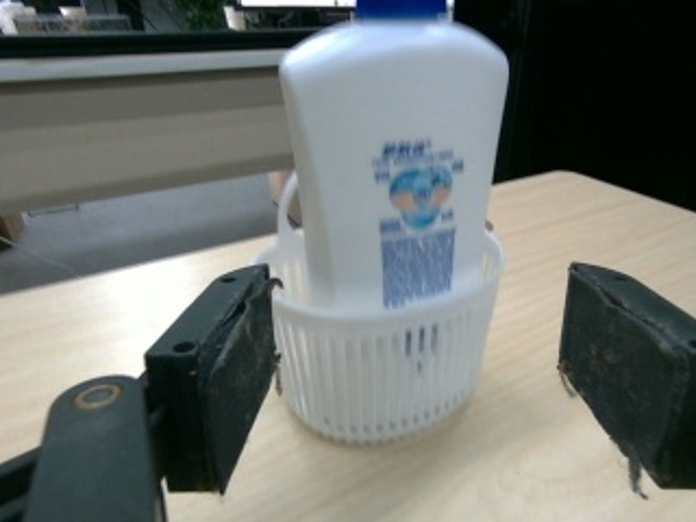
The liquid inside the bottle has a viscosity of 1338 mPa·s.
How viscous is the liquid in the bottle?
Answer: Its viscosity is 1338 mPa·s.
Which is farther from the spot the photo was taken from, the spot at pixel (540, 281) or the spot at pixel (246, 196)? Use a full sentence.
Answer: Comparing how far the spot at pixel (540, 281) and the spot at pixel (246, 196) are from the camera, the farther is the spot at pixel (246, 196).
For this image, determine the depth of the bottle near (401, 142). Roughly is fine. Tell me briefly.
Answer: The bottle near (401, 142) is at a depth of 19 cm.
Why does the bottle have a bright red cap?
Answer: The cap isn't red; the part of it in view is blue.
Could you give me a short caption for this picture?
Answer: A robot gripper's dark jaws open on either side of a bottle standing in a slotted basket on a table.
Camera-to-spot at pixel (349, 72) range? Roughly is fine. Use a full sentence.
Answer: The range from the camera to the spot at pixel (349, 72) is 18 cm.
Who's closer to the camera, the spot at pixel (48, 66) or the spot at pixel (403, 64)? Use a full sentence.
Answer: Measured from the camera, the closer of the spot at pixel (48, 66) and the spot at pixel (403, 64) is the spot at pixel (403, 64).
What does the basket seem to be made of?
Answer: Molded plastic
